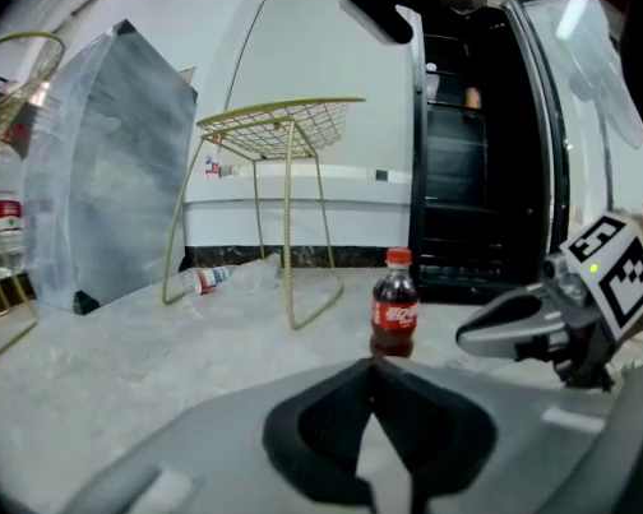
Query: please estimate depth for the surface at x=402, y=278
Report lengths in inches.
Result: 8 inches
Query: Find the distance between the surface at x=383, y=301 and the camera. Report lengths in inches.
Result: 8 inches
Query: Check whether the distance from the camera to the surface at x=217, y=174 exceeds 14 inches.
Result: Yes
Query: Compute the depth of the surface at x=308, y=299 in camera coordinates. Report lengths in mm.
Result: 504 millimeters
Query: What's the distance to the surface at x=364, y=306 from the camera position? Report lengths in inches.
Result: 17 inches
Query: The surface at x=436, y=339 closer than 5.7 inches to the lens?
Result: No
